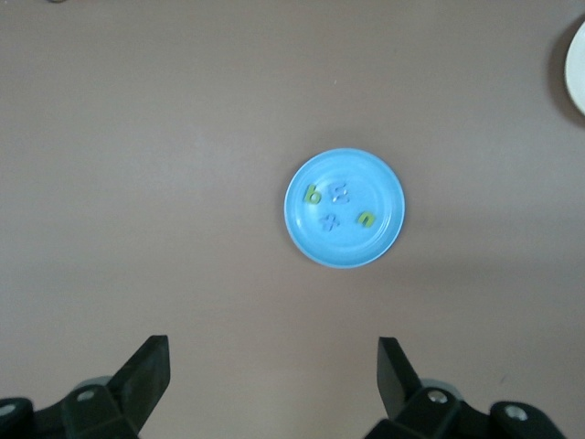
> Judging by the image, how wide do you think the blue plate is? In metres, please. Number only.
0.201
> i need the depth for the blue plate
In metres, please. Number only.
0.612
